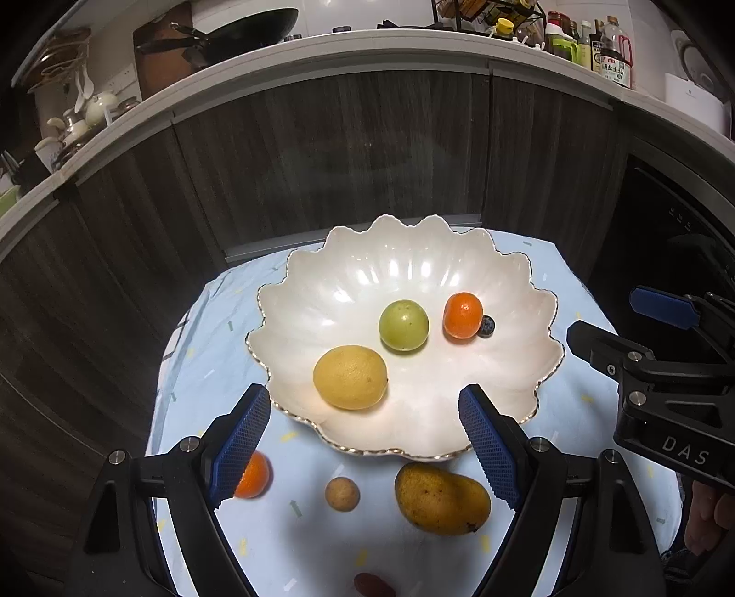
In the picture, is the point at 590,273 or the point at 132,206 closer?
the point at 132,206

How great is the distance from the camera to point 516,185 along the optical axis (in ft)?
1.64

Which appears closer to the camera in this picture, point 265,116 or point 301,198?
point 265,116

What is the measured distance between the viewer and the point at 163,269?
57.3 cm

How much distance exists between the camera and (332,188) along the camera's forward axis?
497 millimetres

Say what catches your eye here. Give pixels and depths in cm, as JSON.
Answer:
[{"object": "wide white bowl", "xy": [414, 276], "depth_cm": 33.6}, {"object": "yellow mango", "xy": [442, 498], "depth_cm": 15.4}, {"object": "small dark blueberry", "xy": [487, 326], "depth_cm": 26.6}, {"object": "orange mandarin", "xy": [463, 316], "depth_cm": 25.1}, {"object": "yellow lemon", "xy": [350, 378], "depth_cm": 20.6}, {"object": "green round fruit", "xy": [403, 325], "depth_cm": 25.1}]

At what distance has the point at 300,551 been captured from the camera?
15.6cm

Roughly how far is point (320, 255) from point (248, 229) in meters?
0.31

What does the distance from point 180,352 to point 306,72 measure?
461 millimetres

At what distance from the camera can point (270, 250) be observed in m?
0.56

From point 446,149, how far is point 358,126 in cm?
17.0

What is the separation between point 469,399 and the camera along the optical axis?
0.332ft

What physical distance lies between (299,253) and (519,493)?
29.7 centimetres

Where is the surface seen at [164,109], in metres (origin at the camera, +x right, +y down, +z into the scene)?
(-0.359, -0.365, 0.310)

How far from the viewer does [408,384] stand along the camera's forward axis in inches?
9.82

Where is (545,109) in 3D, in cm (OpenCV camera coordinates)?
(36.4, -40.6, 36.4)

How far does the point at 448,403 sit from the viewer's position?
0.23m
